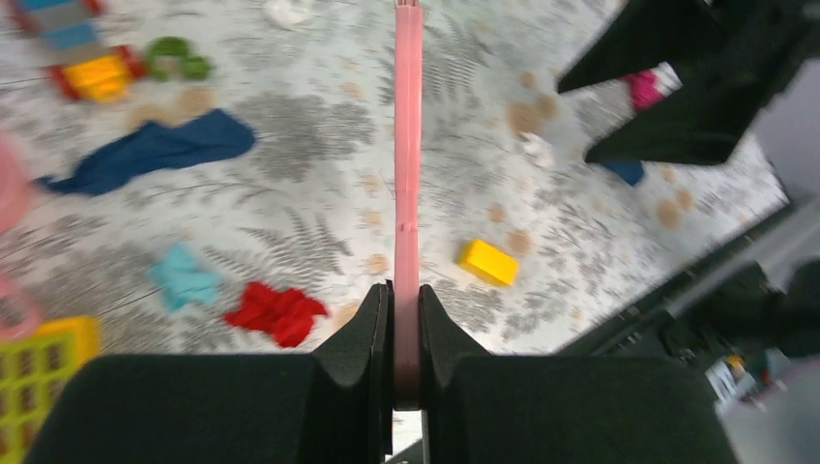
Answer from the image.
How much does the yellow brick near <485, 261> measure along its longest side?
0.056 metres

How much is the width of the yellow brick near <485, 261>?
0.032 metres

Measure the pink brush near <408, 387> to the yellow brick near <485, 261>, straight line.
0.290 metres

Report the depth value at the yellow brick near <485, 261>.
0.389 metres

